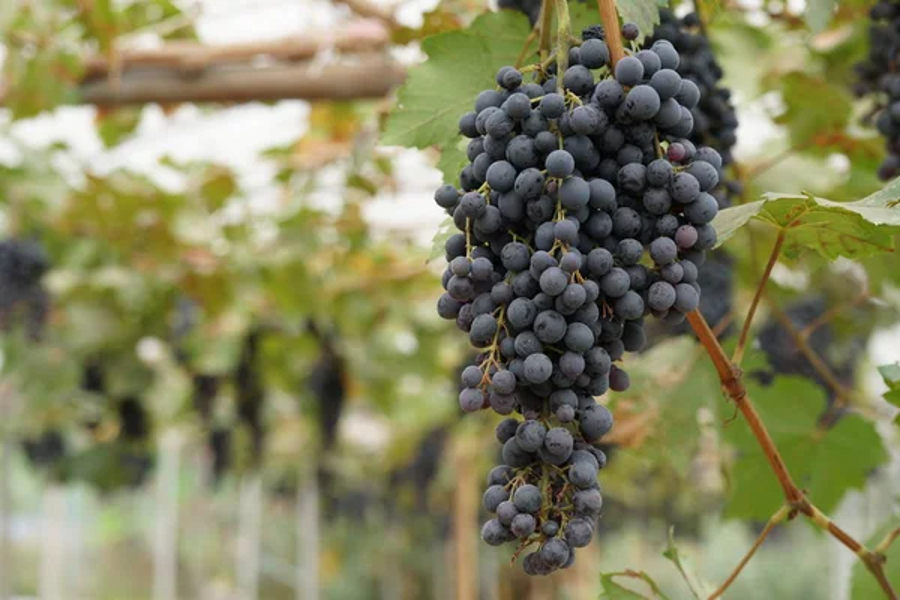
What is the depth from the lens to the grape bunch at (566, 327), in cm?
116.7
